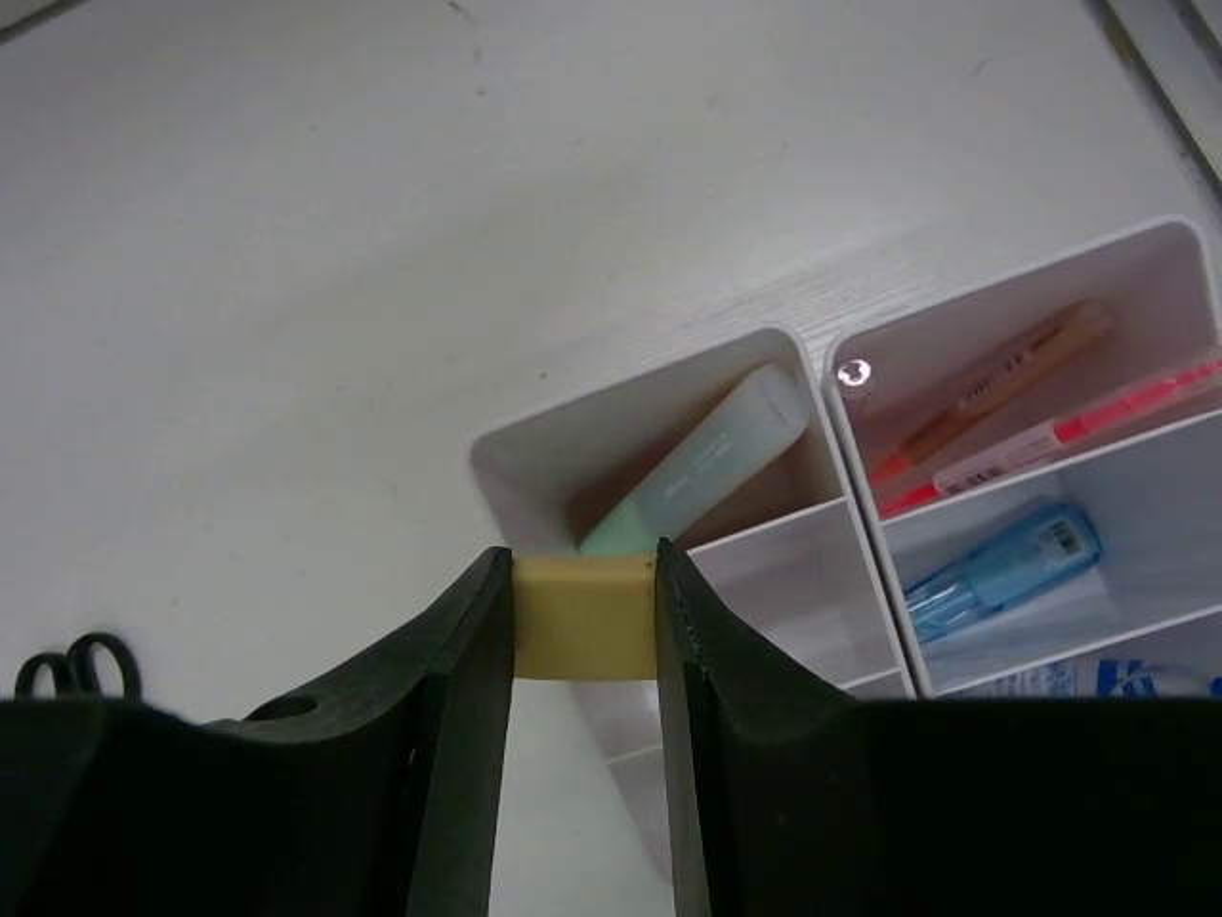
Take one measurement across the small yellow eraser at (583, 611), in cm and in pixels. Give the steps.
True span: about 2.2 cm
Edge pixels: (583, 559), (585, 680)
Span in the image = sqrt((585 - 583)^2 + (680 - 559)^2) = 121 px
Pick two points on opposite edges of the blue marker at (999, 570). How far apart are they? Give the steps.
True span: about 2.5 cm
Edge pixels: (985, 542), (1016, 604)
Span in the image = sqrt((1016 - 985)^2 + (604 - 542)^2) = 69 px
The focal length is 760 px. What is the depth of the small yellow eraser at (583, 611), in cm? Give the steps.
Depth = focal length * true span / span in the image = 760 * 2.2 / 121 = 13.8 cm
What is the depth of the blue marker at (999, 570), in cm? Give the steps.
Depth = focal length * true span / span in the image = 760 * 2.5 / 69 = 27.5 cm
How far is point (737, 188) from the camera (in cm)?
34.5
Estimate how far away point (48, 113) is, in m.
0.425
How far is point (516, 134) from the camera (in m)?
0.369
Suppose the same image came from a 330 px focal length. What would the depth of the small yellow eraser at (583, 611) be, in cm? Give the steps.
Depth = focal length * true span / span in the image = 330 * 2.2 / 121 = 6.0 cm
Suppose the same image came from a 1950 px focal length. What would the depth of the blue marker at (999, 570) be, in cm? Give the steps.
Depth = focal length * true span / span in the image = 1950 * 2.5 / 69 = 70.7 cm
